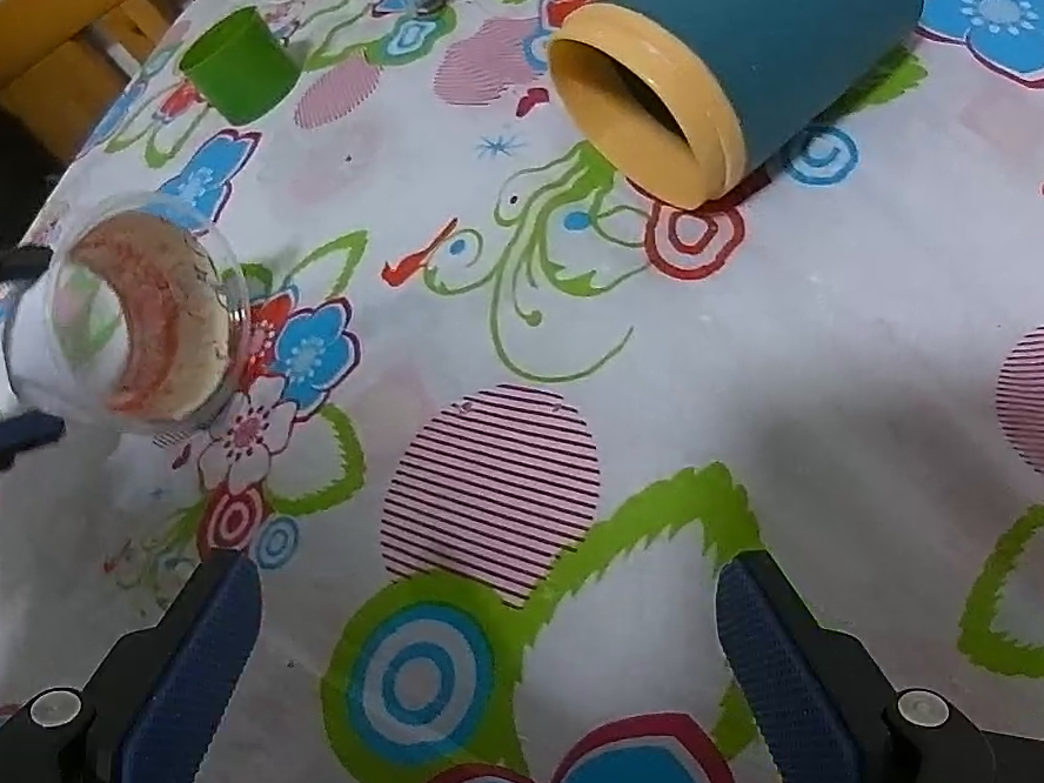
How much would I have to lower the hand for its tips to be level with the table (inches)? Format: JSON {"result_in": 1.3}
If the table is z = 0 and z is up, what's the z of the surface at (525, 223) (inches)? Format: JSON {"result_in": 0.0}
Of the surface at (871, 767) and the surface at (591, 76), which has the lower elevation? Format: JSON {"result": "surface at (591, 76)"}
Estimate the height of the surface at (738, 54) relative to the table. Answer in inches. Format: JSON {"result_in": 1.8}
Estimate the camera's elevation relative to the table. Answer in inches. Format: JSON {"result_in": 5.9}
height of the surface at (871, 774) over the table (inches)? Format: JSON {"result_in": 2.4}
